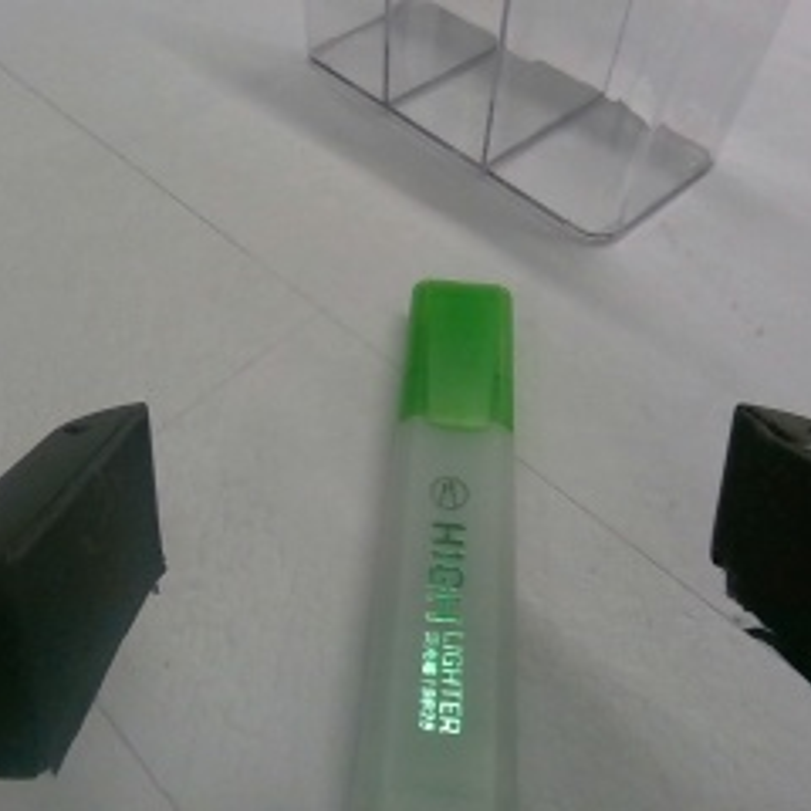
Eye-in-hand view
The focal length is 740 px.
- What would you say the width of the bright green cap at column 457, row 336 is, in cm? Leave out the unit.
= 2.2
- depth from camera for the bright green cap at column 457, row 336
(Unit: cm) Leave out the unit.
= 16.2
